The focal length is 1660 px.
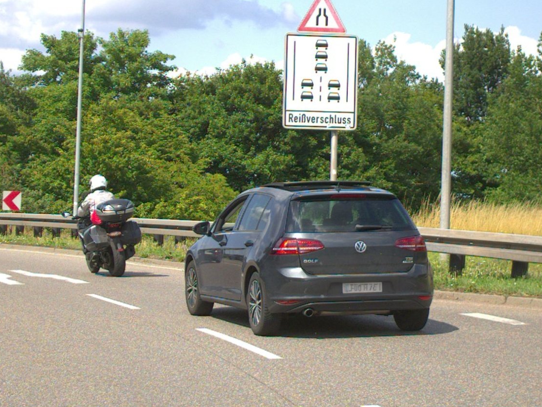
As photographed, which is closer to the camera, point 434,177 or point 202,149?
point 202,149

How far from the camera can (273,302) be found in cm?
1594

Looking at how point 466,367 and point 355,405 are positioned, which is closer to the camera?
point 355,405

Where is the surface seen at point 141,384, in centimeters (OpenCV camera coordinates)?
(-98, 137, 1255)

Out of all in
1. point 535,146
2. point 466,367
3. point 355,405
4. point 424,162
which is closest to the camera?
point 355,405

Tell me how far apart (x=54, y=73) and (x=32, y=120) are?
6517mm

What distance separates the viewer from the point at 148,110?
68345 millimetres

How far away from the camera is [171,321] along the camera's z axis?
58.9 feet

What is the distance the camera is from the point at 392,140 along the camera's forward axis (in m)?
76.2

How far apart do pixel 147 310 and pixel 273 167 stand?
48922 millimetres

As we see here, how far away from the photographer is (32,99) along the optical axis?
234ft

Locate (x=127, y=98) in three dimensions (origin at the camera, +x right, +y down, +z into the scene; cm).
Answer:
(-530, -383, 6111)

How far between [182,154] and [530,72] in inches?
654

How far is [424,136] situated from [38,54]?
60.2 ft

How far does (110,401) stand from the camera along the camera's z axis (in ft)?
38.0

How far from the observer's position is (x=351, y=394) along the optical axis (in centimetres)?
1198

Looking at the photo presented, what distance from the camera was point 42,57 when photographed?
75280 millimetres

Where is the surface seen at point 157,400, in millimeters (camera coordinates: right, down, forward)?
(-800, 1374, 11638)

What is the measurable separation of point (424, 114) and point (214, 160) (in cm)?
1366

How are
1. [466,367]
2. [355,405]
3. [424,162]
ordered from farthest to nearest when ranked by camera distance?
[424,162], [466,367], [355,405]

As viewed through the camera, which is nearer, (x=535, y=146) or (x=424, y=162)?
(x=535, y=146)

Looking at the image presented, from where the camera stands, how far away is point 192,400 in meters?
11.6

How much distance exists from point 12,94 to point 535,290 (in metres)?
53.9
